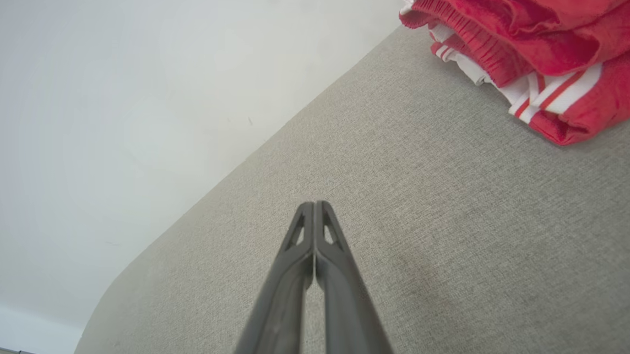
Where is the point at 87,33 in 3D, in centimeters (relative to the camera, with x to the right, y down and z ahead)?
(-43.0, -27.0, 52.8)

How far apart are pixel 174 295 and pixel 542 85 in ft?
1.30

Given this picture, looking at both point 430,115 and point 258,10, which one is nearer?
point 430,115

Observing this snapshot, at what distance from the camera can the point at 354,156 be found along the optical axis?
259 millimetres

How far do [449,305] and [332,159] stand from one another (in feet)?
0.58

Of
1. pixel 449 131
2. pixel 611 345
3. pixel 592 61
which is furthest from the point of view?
pixel 449 131

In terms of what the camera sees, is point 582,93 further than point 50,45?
No

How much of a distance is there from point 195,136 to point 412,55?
52.3 cm

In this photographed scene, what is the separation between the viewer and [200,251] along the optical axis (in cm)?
34.3

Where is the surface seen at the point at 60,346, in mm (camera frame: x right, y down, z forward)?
(-1038, 686, 1011)

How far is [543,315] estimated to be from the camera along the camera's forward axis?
11.1cm

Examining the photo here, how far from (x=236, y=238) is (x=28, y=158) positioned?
2.221 ft

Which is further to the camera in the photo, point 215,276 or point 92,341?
point 92,341

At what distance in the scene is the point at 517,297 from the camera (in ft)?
0.40

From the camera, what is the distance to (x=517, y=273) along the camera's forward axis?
0.415 ft

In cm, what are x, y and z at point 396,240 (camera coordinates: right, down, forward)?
(5.5, 4.3, 17.8)

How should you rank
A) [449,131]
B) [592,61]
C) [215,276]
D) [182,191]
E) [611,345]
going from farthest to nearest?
1. [182,191]
2. [215,276]
3. [449,131]
4. [592,61]
5. [611,345]

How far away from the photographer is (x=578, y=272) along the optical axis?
0.367ft

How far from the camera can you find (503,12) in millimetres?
147

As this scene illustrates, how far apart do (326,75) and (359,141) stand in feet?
1.31

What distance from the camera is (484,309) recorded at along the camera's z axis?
126 mm

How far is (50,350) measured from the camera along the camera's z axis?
1.01 m
